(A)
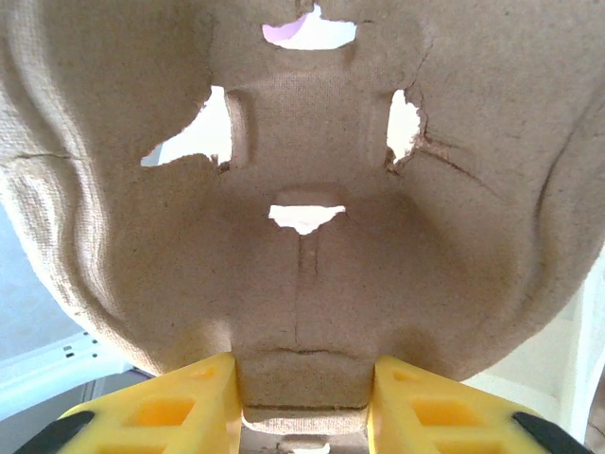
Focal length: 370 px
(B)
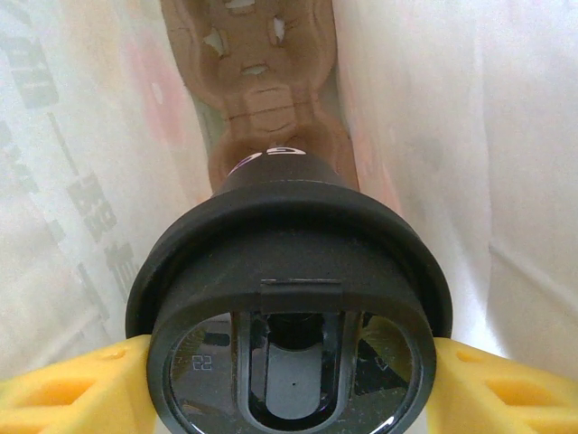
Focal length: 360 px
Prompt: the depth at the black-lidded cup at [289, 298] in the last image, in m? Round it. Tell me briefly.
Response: About 0.07 metres from the camera.

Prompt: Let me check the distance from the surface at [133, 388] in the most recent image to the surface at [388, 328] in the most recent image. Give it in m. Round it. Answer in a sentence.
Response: They're about 0.06 metres apart.

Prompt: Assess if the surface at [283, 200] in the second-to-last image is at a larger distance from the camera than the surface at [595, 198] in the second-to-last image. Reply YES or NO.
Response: YES.

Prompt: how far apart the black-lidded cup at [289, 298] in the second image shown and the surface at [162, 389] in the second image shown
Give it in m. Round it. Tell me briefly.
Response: Straight line: 0.04 metres.

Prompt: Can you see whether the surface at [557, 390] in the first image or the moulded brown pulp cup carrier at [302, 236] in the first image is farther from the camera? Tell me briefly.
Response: Farther: the surface at [557, 390] in the first image

